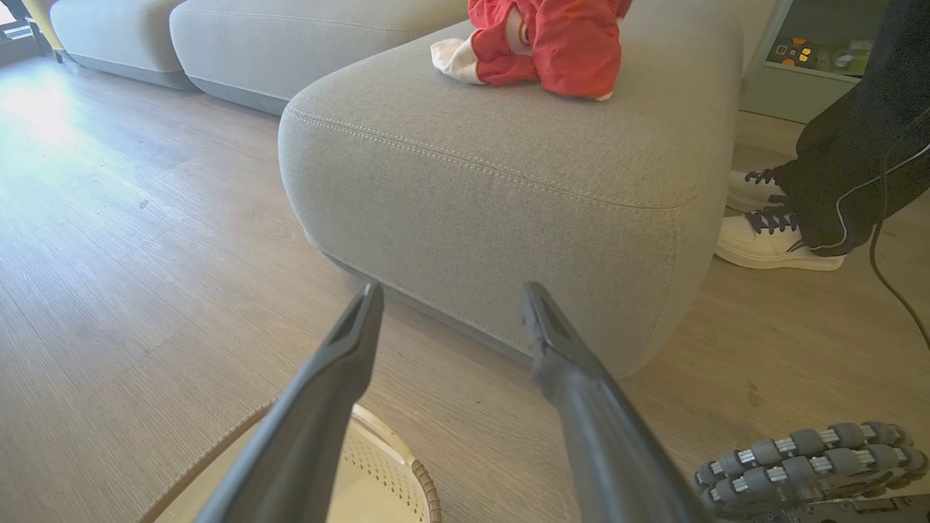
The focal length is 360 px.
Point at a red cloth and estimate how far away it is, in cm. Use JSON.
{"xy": [572, 33], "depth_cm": 34.1}
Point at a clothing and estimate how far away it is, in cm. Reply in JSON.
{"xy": [831, 180], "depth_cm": 58.3}
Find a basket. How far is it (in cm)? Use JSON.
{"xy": [382, 487], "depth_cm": 42.4}
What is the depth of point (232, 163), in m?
1.029
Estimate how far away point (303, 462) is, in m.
0.060
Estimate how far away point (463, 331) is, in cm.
53.4
